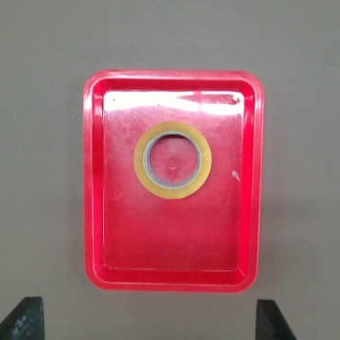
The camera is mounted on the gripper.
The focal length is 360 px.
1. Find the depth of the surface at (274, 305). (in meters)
0.136 meters
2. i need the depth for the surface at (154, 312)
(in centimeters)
59.0 centimeters
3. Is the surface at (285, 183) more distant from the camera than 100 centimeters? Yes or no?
no
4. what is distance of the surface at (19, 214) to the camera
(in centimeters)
58.7 centimeters
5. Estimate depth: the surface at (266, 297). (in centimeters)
58.0 centimeters
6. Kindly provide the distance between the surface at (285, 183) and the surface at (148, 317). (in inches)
12.3 inches
